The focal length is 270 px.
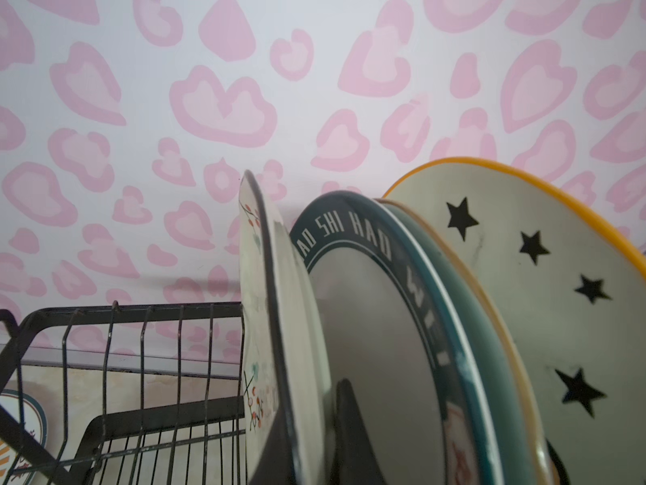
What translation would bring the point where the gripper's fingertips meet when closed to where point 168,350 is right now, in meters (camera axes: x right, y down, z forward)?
(-0.251, 0.115, 0.343)

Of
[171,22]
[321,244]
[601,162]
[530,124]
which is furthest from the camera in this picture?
[601,162]

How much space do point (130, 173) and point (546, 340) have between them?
0.37 m

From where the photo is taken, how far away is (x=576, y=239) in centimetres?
9.8

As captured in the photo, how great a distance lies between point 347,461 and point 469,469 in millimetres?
32

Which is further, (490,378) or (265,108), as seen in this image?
(265,108)

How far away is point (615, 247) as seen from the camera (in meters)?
0.09

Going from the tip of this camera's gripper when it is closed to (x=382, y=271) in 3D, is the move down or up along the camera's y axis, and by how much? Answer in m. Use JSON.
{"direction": "up", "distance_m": 0.040}

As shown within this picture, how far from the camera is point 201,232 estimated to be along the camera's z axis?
334mm

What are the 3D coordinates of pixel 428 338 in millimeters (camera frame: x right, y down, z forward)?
(32, 28, 85)

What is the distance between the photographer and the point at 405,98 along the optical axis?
0.28 metres

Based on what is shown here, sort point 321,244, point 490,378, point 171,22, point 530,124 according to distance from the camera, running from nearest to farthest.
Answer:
point 490,378 → point 321,244 → point 171,22 → point 530,124

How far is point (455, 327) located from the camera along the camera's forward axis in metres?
0.07

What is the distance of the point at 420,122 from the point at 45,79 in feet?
1.18

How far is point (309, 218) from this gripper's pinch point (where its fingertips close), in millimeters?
94

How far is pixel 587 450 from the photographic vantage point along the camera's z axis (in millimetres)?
98

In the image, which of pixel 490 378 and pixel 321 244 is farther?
pixel 321 244

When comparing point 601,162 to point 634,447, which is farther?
point 601,162

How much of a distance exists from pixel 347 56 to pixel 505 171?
0.649ft

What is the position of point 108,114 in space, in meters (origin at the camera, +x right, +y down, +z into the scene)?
(-0.212, -0.118, 0.259)

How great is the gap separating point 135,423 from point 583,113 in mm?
583

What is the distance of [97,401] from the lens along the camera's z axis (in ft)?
1.18

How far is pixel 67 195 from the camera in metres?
0.29

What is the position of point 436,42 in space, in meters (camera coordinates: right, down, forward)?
(0.104, -0.173, 0.254)

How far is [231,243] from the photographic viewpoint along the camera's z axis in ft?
1.14

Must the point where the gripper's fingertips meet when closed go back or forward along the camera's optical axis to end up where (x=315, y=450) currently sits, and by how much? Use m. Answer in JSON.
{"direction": "back", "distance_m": 0.028}

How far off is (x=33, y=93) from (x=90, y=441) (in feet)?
1.10
